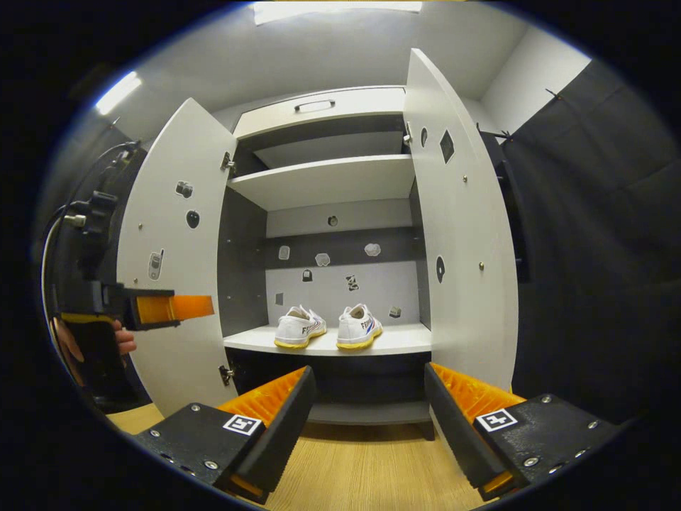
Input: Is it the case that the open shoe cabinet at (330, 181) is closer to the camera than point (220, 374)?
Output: No
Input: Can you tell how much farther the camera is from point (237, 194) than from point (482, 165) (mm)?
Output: Just about 447 millimeters.
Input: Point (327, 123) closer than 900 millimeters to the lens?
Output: Yes
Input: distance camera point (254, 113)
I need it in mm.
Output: 556 millimeters.
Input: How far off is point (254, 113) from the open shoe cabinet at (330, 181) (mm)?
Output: They're about 384 millimeters apart.
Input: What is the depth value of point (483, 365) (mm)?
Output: It's about 163 millimeters away.
